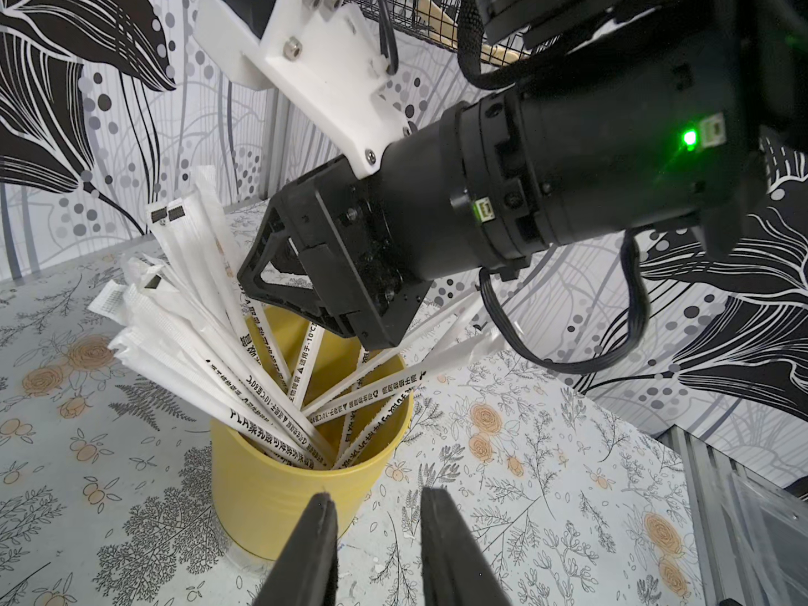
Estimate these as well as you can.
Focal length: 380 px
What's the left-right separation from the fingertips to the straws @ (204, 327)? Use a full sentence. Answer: With respect to the gripper tips, the lateral displacement of the straws @ (204, 327) is 7.2 centimetres left.
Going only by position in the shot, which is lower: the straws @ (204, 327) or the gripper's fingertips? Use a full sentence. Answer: In the shot, the gripper's fingertips appear lower than the straws @ (204, 327).
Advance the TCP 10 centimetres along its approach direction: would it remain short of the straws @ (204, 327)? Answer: No.
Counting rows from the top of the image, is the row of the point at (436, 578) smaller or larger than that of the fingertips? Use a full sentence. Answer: The row number is larger for the point at (436, 578).
